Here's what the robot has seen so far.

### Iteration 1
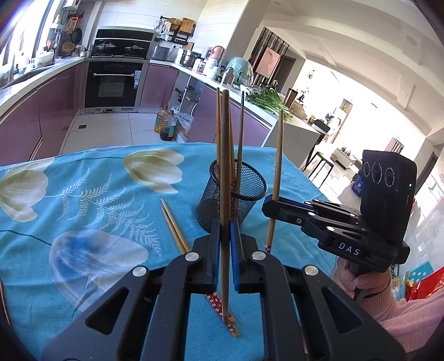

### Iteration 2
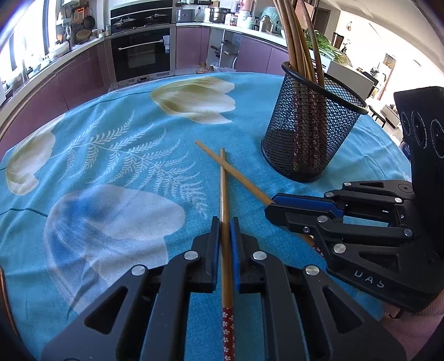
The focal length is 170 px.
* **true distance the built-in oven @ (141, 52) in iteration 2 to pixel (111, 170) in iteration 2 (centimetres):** 225.4
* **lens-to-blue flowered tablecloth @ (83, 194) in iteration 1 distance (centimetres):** 20.4
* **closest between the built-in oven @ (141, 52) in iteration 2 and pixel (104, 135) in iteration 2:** pixel (104, 135) in iteration 2
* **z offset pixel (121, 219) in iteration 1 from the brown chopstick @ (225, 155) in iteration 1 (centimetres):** 10.7
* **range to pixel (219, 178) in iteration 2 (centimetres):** 15.3
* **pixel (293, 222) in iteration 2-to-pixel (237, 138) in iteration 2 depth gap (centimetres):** 8.2
